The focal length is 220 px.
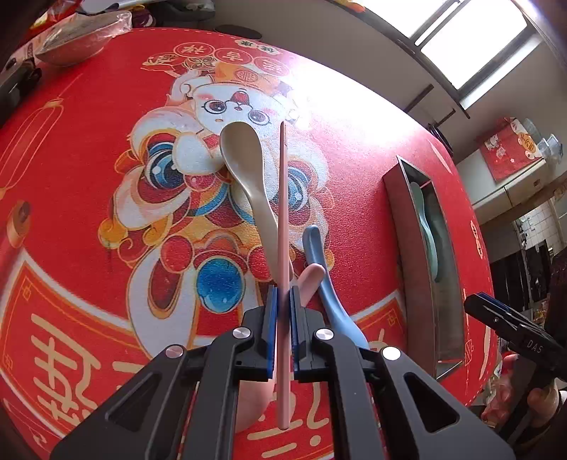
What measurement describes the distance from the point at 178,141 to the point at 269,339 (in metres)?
0.18

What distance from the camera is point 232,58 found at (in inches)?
10.63

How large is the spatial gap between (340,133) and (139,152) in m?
0.26

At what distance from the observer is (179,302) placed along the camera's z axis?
13.0 cm

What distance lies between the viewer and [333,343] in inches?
2.77

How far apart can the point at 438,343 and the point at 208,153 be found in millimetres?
360

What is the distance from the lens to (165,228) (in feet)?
0.47

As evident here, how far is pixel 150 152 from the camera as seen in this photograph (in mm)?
158

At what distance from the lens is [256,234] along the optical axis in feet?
0.56

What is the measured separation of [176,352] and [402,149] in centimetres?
46.6

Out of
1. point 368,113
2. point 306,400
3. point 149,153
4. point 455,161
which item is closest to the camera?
point 306,400

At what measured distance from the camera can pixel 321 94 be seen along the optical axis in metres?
0.32

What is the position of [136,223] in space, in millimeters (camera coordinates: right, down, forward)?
(-106, -9, 135)

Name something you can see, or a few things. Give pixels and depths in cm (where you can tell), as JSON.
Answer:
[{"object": "blue spoon", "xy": [326, 283], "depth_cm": 17.3}, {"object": "wrapped bowl", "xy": [78, 39]}, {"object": "pink chopstick", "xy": [282, 212]}, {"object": "beige spoon", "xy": [244, 173], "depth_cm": 17.6}]

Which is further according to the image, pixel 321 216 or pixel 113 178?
pixel 321 216

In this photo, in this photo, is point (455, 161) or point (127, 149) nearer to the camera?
point (127, 149)

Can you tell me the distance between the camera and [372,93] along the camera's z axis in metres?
0.45

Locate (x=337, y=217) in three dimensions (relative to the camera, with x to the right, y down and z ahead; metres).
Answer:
(0.056, -0.018, 0.214)
